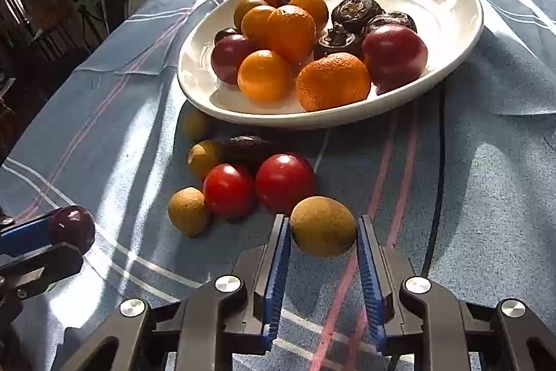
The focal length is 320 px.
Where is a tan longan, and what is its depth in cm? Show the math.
Pixel: (323, 225)
Edge pixels: (316, 256), (329, 198)
Apparent size = sqrt((329 - 316)^2 + (256 - 198)^2) = 59 px
Actual size ≈ 2.4 cm
Distance from the camera = focal length * actual size / apparent size = 320 * 2.4 / 59 = 13.0 cm
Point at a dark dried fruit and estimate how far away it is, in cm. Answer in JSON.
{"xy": [245, 146], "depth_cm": 17.1}
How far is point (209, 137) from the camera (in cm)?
22.5
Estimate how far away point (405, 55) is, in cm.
17.8
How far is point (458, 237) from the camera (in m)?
0.136
